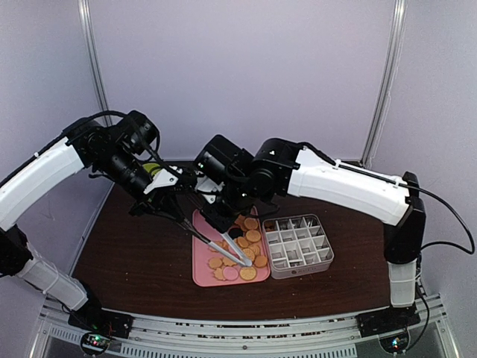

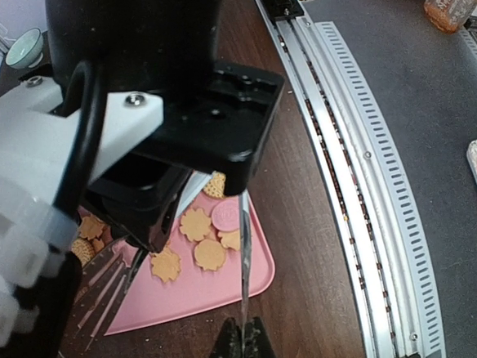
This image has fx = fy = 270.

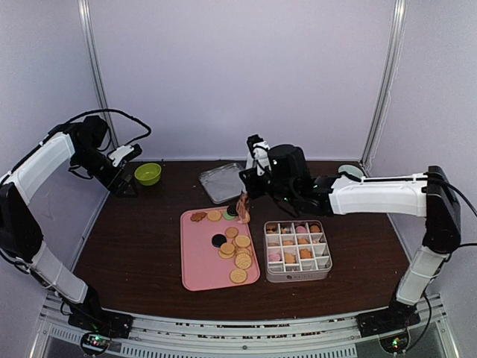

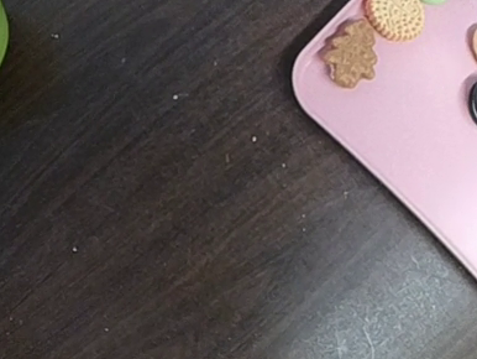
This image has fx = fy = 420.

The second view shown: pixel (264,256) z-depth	34.3cm
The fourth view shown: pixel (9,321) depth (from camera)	27.3cm
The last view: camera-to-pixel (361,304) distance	28.7cm
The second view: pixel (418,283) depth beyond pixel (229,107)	23.2cm
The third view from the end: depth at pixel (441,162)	35.7cm
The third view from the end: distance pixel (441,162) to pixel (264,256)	31.8cm
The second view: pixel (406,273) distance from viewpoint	31.8cm
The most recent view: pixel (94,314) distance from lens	27.7cm
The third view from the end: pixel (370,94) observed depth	40.0cm
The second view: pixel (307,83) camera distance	41.6cm
